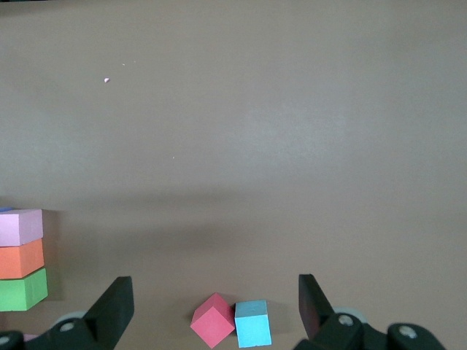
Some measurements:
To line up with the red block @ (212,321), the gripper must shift left.
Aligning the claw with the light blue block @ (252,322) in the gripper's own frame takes 46 mm to the right and 251 mm down.
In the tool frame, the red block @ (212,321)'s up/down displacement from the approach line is 248 mm down.
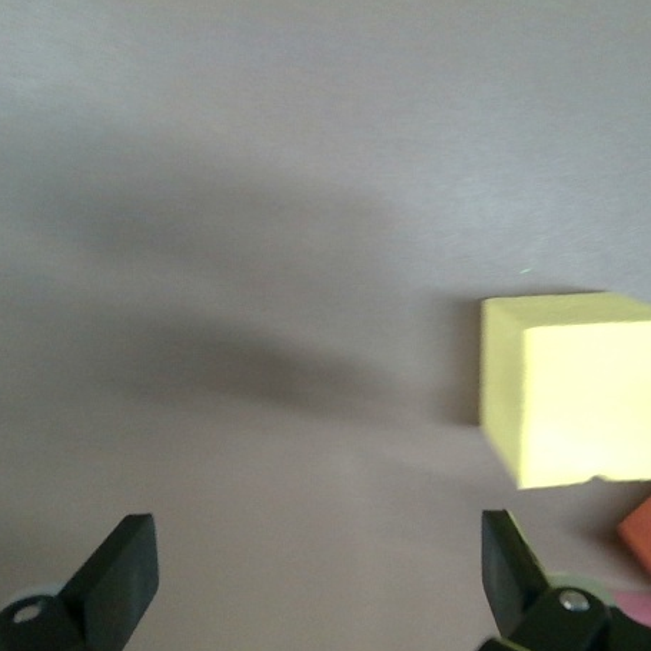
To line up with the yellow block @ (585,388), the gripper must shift right.
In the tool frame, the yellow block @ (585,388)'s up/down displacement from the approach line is 29 mm up.
